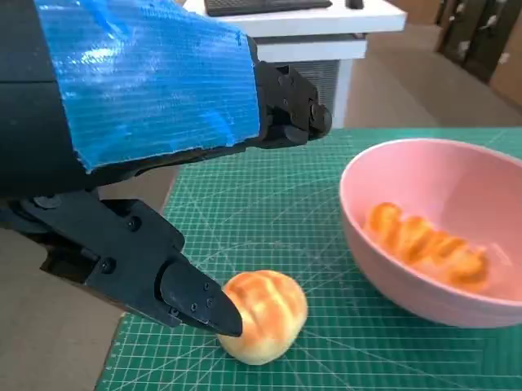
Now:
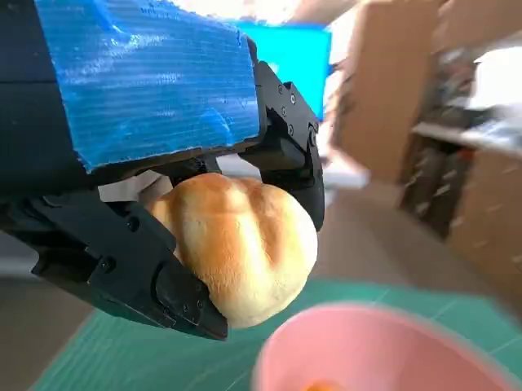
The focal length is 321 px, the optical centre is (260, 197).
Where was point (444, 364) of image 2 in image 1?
[497, 174]
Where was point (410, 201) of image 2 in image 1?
[448, 43]
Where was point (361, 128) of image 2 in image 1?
out of view
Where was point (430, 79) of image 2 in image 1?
out of view
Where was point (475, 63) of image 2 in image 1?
out of view
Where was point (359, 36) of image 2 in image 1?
out of view
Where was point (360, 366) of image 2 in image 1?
[419, 188]
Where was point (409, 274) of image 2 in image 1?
[447, 122]
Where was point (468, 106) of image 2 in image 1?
out of view
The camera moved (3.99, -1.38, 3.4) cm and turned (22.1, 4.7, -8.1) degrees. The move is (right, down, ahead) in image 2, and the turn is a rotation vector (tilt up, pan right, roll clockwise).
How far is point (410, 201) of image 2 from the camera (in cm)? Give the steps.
Match in image 1: (448, 43)
Lens distortion: small
Corrected for the turn = (448, 43) rotated by (-22.1, -4.7, 8.1) degrees = (410, 202)
Parallax in y = 202 − 201 = 1 px, too small to triangulate
Estimated depth ≈ 280.7 cm
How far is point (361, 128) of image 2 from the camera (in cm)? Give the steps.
Match in image 1: out of view, so can't triangulate
Estimated depth ≈ 334.1 cm
